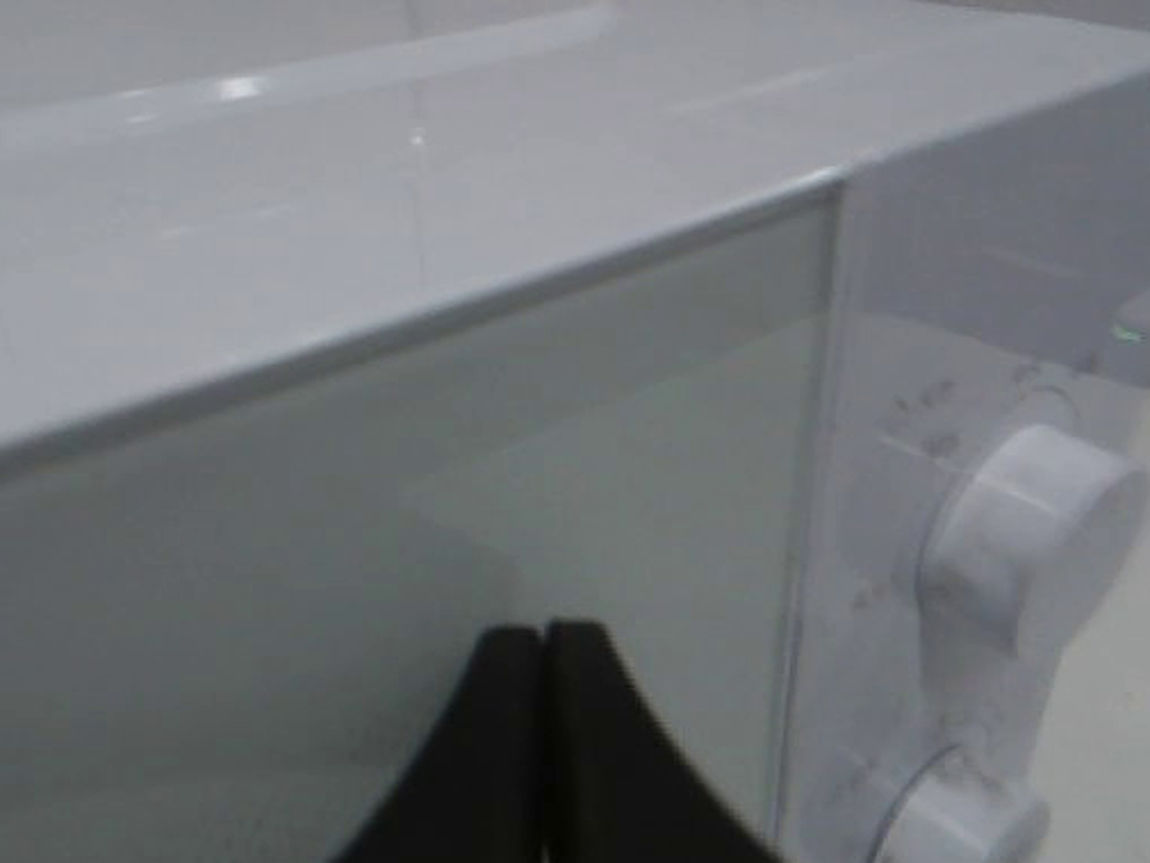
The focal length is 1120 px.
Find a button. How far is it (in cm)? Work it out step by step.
Position in the image: (1028, 547)
Endpoints: (980, 632), (1083, 442)
Apparent size = sqrt((1083 - 980)^2 + (632 - 442)^2) = 216 px
Actual size: about 3.0 cm
Distance = focal length * actual size / apparent size = 1120 * 3.0 / 216 = 15.6 cm
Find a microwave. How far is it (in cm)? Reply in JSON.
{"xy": [96, 666], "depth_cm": 9.3}
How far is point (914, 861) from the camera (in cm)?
18.9
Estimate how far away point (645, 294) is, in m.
0.114
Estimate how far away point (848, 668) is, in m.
0.170
